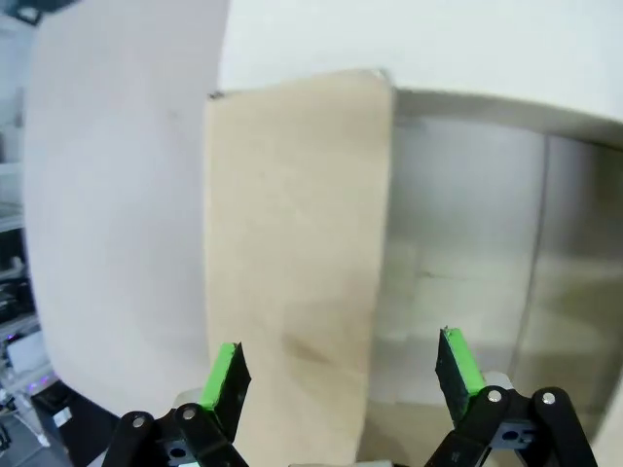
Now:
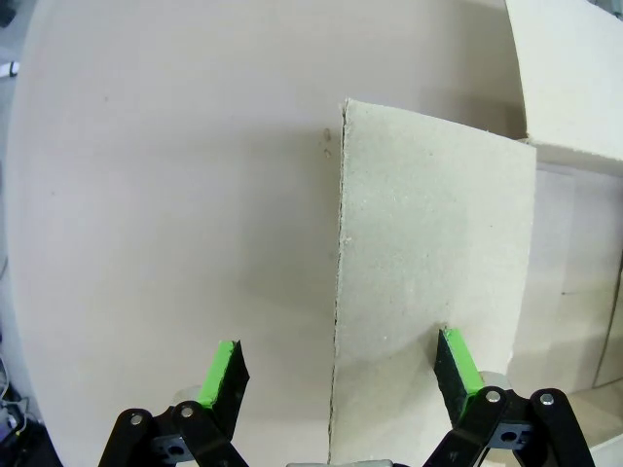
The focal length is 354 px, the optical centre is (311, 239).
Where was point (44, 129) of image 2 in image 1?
[40, 122]
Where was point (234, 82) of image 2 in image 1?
[127, 82]
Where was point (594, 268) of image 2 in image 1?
[482, 248]
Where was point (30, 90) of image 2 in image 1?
[34, 96]
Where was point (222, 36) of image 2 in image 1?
[123, 49]
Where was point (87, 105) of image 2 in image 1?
[60, 105]
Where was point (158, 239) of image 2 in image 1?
[89, 194]
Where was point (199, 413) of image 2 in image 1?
on the gripper
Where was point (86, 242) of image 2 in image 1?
[58, 196]
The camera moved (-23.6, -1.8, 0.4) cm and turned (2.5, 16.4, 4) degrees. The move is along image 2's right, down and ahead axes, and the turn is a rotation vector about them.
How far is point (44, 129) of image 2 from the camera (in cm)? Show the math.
Same point in image 1: (40, 122)
Lens distortion: too large to triangulate
Estimated depth ≈ 25.6 cm
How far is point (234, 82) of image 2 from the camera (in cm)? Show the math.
Same point in image 1: (127, 82)
Lens distortion: too large to triangulate
Estimated depth ≈ 25.5 cm
